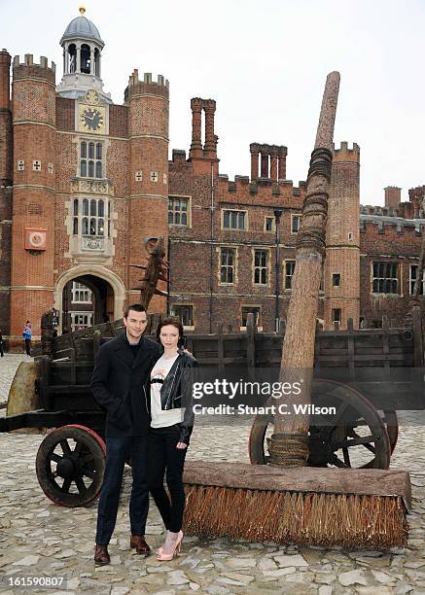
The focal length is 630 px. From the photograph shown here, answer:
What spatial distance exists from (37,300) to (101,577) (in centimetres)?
2548

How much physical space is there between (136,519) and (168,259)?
27.9 m

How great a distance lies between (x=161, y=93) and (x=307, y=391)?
28.0m

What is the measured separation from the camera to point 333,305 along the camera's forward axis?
110 feet

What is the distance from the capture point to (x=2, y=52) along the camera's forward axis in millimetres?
30406

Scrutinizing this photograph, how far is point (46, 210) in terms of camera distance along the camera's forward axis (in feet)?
95.2

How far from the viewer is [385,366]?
612 centimetres

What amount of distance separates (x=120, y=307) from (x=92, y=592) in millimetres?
26585

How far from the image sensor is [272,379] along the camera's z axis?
6.68 meters

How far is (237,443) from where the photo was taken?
8773mm

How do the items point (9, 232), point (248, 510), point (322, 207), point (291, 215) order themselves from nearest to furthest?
point (248, 510) < point (322, 207) < point (9, 232) < point (291, 215)

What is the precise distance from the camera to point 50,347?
520 inches

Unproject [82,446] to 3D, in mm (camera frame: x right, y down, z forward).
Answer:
(-1218, 1395, 5910)

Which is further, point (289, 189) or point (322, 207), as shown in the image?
point (289, 189)

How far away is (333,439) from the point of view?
19.5ft

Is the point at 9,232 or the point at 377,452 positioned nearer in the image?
the point at 377,452

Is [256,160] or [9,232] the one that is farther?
[256,160]

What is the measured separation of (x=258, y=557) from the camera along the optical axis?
14.4 ft

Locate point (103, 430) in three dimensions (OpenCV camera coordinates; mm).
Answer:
(-1103, 1344, 6406)

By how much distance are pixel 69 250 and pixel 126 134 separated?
639 cm

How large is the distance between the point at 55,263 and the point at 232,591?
88.4 ft

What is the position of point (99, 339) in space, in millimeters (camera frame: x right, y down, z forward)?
(-1225, 460, 6871)

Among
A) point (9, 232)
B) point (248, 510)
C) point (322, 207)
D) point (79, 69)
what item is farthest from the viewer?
point (79, 69)
